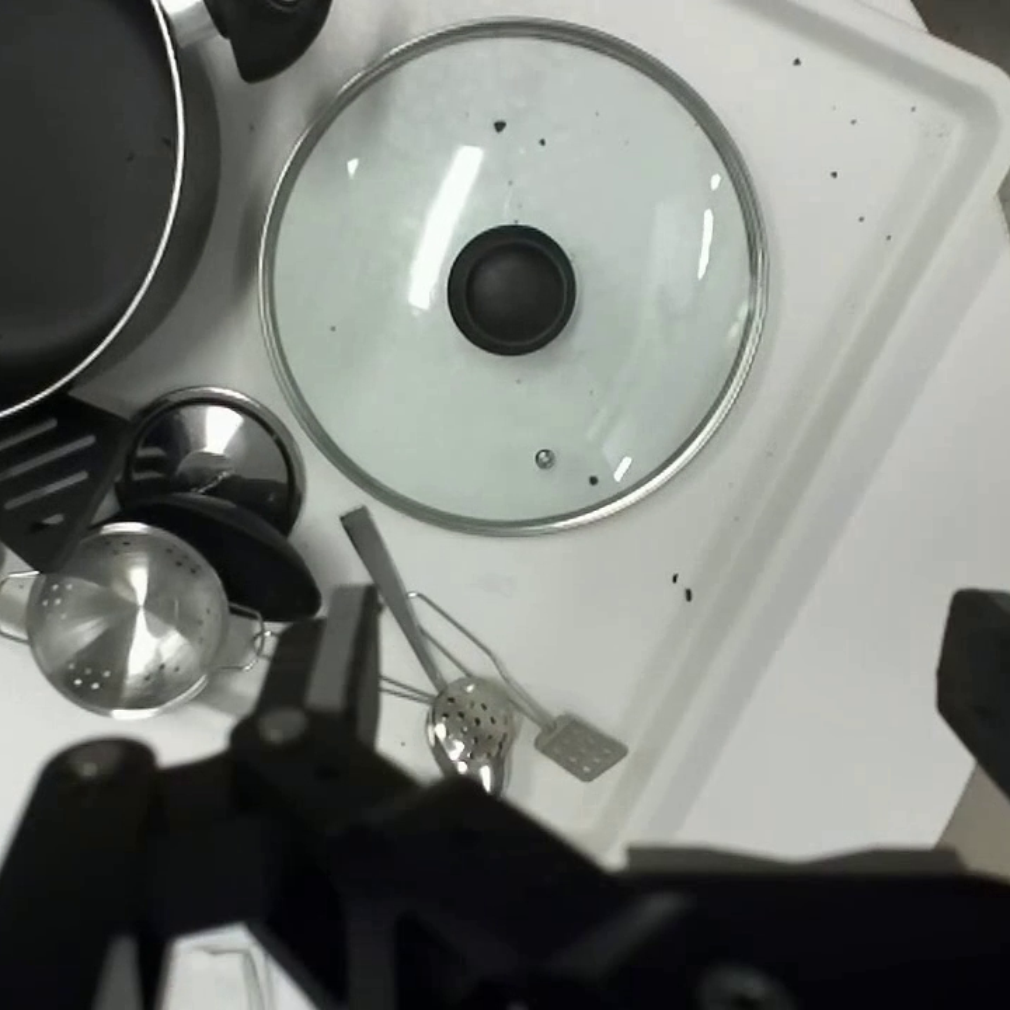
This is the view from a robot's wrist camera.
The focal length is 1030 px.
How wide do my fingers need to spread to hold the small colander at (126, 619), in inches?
approx. 4.0in
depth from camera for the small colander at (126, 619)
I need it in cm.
approx. 50.3cm
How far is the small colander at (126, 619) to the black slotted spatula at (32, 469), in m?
approx. 0.087m
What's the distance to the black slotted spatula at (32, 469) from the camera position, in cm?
approx. 50.4cm
